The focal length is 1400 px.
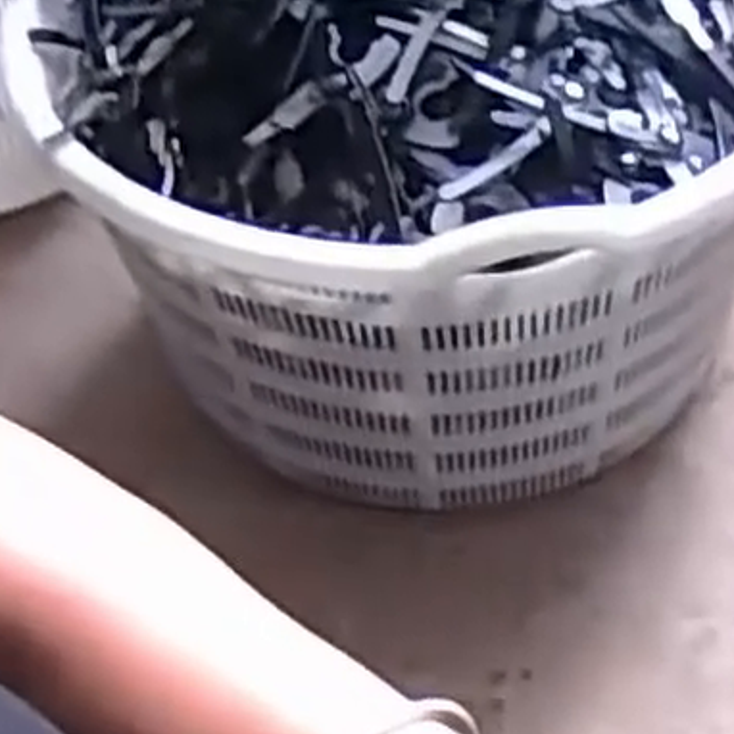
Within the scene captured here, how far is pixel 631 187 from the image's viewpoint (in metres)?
0.838

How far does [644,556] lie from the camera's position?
1.028m

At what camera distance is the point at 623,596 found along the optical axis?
3.320 ft

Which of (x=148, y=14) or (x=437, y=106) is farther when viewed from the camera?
(x=148, y=14)

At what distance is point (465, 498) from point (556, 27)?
0.348m

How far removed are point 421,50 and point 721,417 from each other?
0.414 meters

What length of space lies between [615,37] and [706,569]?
387 mm

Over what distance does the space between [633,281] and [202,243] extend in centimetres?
25.7

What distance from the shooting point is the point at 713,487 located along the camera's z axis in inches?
41.48

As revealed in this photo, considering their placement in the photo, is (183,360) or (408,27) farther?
(183,360)

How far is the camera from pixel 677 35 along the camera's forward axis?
2.919 ft

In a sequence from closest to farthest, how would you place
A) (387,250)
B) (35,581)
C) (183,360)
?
(35,581)
(387,250)
(183,360)

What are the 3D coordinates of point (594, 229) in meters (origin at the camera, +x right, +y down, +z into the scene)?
(0.127, -0.077, 0.772)

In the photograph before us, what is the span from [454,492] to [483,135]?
287mm

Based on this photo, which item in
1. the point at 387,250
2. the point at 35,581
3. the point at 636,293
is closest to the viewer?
the point at 35,581

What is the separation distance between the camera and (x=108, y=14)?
957 mm

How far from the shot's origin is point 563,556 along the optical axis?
1058 millimetres

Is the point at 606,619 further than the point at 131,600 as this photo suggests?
Yes

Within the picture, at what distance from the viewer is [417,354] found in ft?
2.858

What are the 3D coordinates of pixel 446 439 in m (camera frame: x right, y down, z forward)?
(0.054, 0.049, 0.950)

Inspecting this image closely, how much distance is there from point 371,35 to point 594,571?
429 millimetres

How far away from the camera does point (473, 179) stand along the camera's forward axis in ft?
2.663

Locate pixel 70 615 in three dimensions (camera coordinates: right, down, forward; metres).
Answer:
(-0.069, 0.058, 0.337)
